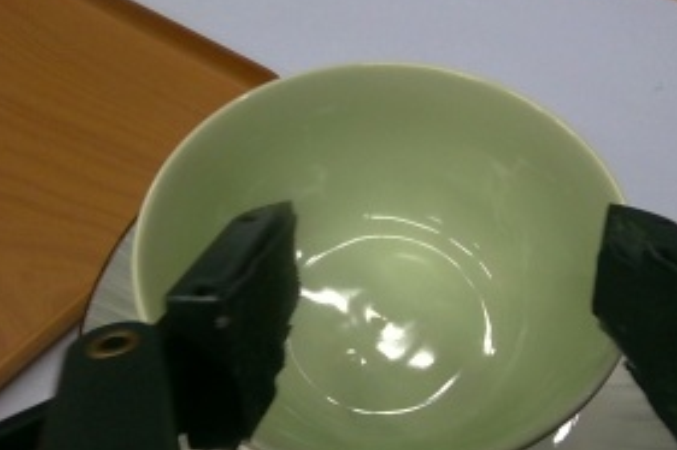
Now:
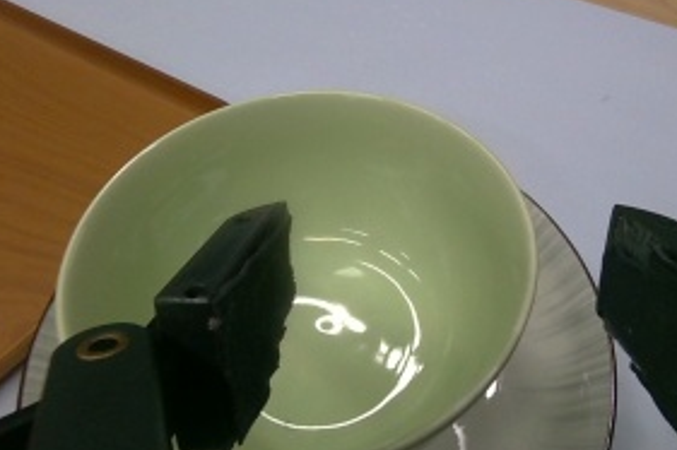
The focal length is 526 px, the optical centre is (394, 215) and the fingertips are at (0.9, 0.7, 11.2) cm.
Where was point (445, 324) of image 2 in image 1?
[517, 316]
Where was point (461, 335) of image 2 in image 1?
[536, 331]
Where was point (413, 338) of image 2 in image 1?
[481, 331]
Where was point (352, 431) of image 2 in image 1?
[410, 422]
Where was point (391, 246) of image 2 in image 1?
[463, 235]
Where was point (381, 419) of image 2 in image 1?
[439, 412]
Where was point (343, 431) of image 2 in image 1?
[396, 420]
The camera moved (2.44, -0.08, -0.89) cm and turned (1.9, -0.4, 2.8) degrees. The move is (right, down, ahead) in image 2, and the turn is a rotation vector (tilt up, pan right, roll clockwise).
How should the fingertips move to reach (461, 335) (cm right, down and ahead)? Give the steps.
Same point in image 1: (536, 331)
Lens distortion: small
Without the rotation = (536, 331) rotated by (-1.9, 0.4, -2.8) degrees = (547, 342)
Disparity in x = 547 − 461 = 86 px
Pixels from centre = 547 − 394 = 153 px
Depth = (focal length × move right − pixels from centre × move ahead) / disparity = (526 × 2.44 − 153 × (-0.89)) / 86 = (1283.44 − (-136.17)) / 86 = 1419.61 / 86 = 16.5 cm
Right of the camera = (x − centre x) × depth / focal length = (461 − 394) × 16.5 / 526 = 2.1 cm
Down from the camera = (y − centre y) × depth / focal length = (335 − 215) × 16.5 / 526 = 3.8 cm
From the fingertips = (right, down, depth) − fingertips = (2.1, 3.8, 16.5) − (0.9, 0.7, 11.2) = (1.2, 3.1, 5.3) cm
Would closing now pinch that exact spot? no
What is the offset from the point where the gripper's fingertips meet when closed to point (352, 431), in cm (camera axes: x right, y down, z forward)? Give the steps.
Same point in image 1: (410, 422)
Lens distortion: small
Without the rotation = (410, 422) rotated by (-1.9, 0.4, -2.8) degrees = (425, 441)
Disparity in x = 425 − 352 = 73 px
Pixels from centre = 425 − 394 = 31 px
Depth = (focal length × move right − pixels from centre × move ahead) / disparity = (526 × 2.44 − 31 × (-0.89)) / 73 = (1283.44 − (-27.59)) / 73 = 1311.03 / 73 = 18.0 cm
Right of the camera = (x − centre x) × depth / focal length = (352 − 394) × 18.0 / 526 = -1.4 cm
Down from the camera = (y − centre y) × depth / focal length = (431 − 215) × 18.0 / 526 = 7.4 cm
From the fingertips = (right, down, depth) − fingertips = (-1.4, 7.4, 18.0) − (0.9, 0.7, 11.2) = (-2.3, 6.7, 6.8) cm
Would closing now pinch that exact spot? no
